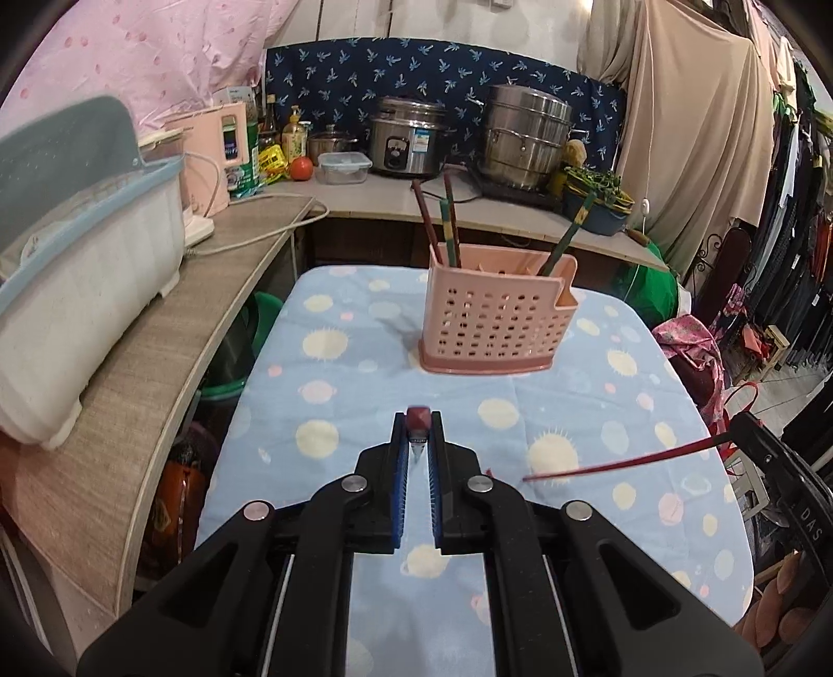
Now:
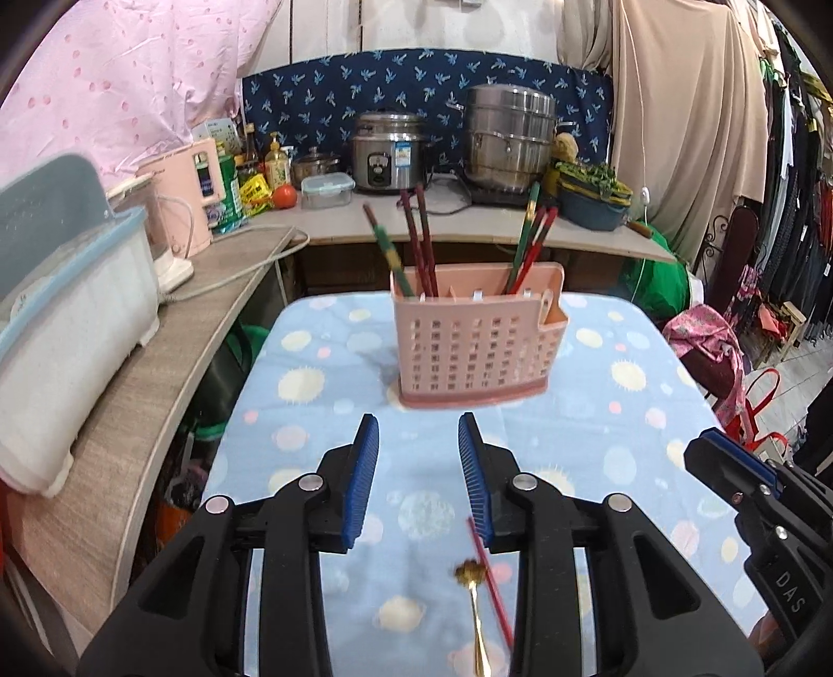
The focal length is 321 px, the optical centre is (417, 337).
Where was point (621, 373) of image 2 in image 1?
[616, 360]
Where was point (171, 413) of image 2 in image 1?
[199, 360]
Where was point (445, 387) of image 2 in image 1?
[467, 353]
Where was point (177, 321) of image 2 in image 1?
[199, 274]
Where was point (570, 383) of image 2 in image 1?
[572, 363]
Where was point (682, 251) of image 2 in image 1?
[674, 263]
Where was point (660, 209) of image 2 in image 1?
[658, 221]
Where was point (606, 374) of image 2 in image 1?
[602, 359]
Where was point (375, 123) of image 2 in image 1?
[397, 108]
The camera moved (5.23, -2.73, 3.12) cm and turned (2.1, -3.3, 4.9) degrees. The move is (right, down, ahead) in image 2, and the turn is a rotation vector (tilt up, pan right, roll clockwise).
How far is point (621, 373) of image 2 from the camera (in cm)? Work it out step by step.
Match in image 1: (616, 360)
Lens distortion: too large to triangulate
Estimated depth ≈ 39.3 cm
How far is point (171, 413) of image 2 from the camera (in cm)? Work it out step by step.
Match in image 1: (199, 360)
Lens distortion: too large to triangulate
Estimated depth ≈ 26.1 cm
